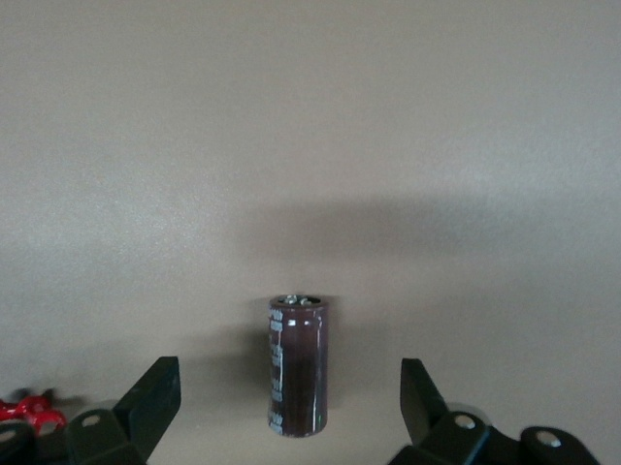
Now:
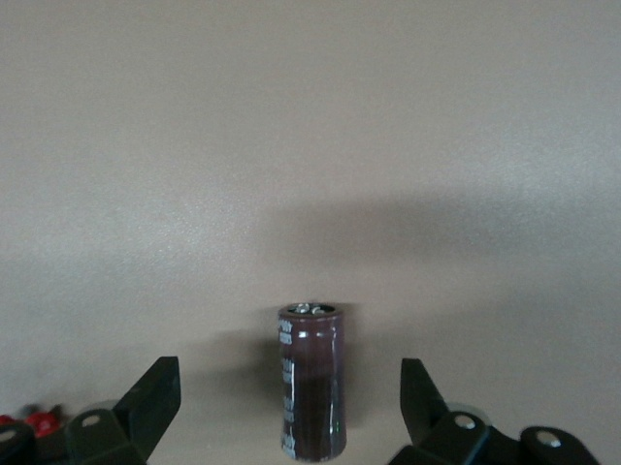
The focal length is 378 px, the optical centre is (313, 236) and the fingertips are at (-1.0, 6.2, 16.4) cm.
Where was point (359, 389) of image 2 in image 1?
[338, 373]
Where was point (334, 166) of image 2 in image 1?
[323, 169]
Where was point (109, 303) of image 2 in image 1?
[104, 292]
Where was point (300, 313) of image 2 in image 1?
[289, 303]
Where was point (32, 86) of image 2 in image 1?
[32, 79]
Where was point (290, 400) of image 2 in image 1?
[279, 382]
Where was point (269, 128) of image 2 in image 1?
[264, 132]
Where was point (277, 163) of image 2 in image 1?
[271, 164]
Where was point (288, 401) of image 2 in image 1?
[277, 383]
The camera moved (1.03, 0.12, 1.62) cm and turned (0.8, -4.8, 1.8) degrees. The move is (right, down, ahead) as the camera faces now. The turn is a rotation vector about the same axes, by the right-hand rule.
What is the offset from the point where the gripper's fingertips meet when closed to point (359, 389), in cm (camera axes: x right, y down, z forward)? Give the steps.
In image 1: (338, 373)
Lens distortion: small
With the camera's turn undone = (338, 373) rotated by (-0.8, 4.8, -1.8) degrees = (375, 379)
Shift in x = 375 − 359 = 16 px
Pixels from centre = 375 − 313 = 62 px
Depth = (focal length × move right − pixels from centre × move ahead) ÷ shift = (378 × 1.03 − 62 × 1.62) ÷ 16 = (389.34 − 100.44) ÷ 16 = 288.9 ÷ 16 = 18.1 cm
Right of the camera = (x − centre x) × depth ÷ focal length = (359 − 313) × 18.1 ÷ 378 = 2.2 cm
Down from the camera = (y − centre y) × depth ÷ focal length = (389 − 236) × 18.1 ÷ 378 = 7.3 cm
From the fingertips = (right, down, depth) − fingertips = (2.2, 7.3, 18.1) − (-1.0, 6.2, 16.4) = (3.2, 1.1, 1.7) cm
Between the fingers? no
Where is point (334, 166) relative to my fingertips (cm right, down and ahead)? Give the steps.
In image 1: (323, 169)
Lens distortion: small
With the camera's turn undone = (323, 169) rotated by (-0.8, 4.8, -1.8) degrees = (353, 173)
Shift in x = 353 − 334 = 19 px
Pixels from centre = 353 − 313 = 40 px
Depth = (focal length × move right − pixels from centre × move ahead) ÷ shift = (378 × 1.03 − 40 × 1.62) ÷ 19 = (389.34 − 64.8) ÷ 19 = 324.54 ÷ 19 = 17.1 cm
Right of the camera = (x − centre x) × depth ÷ focal length = (334 − 313) × 17.1 ÷ 378 = 1.0 cm
Down from the camera = (y − centre y) × depth ÷ focal length = (166 − 236) × 17.1 ÷ 378 = -3.2 cm
From the fingertips = (right, down, depth) − fingertips = (1.0, -3.2, 17.1) − (-1.0, 6.2, 16.4) = (2.0, -9.4, 0.7) cm
Between the fingers? no
